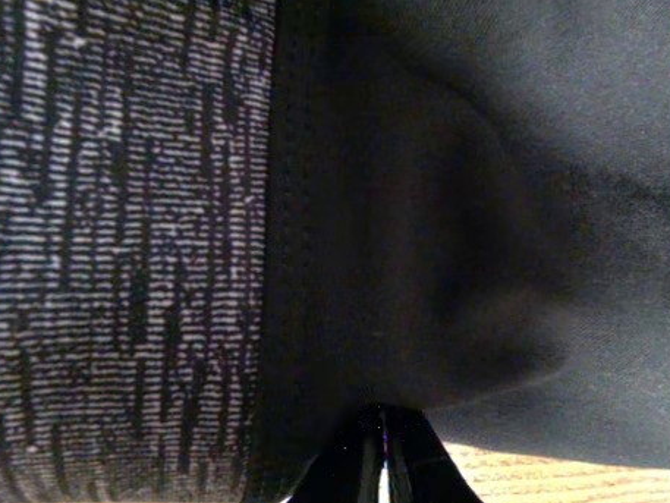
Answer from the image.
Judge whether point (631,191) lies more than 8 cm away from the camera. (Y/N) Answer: Y
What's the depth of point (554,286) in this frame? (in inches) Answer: About 4.2 in
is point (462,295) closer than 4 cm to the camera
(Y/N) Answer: N
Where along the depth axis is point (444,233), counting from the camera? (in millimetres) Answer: About 102 mm
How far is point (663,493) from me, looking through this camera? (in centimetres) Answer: About 12.2 cm
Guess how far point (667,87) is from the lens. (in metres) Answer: About 0.106 m
